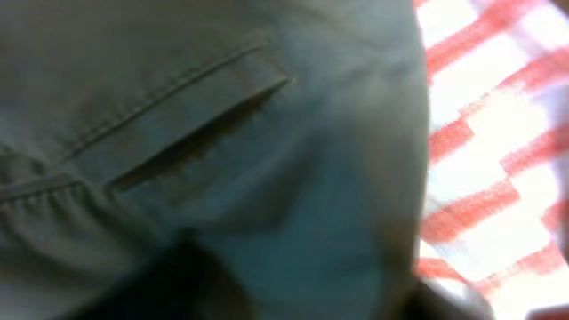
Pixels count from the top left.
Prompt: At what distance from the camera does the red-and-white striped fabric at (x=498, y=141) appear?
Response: Somewhere near 11.2 centimeters.

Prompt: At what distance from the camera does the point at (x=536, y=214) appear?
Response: Somewhere near 11.3 centimeters.

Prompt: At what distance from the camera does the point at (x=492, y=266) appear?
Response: Somewhere near 11.5 centimeters.

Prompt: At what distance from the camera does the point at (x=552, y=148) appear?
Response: Somewhere near 11.1 centimeters.

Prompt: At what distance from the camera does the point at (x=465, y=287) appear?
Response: Somewhere near 11.6 centimeters.

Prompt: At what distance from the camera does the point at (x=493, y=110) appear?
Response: Somewhere near 11.2 centimeters.

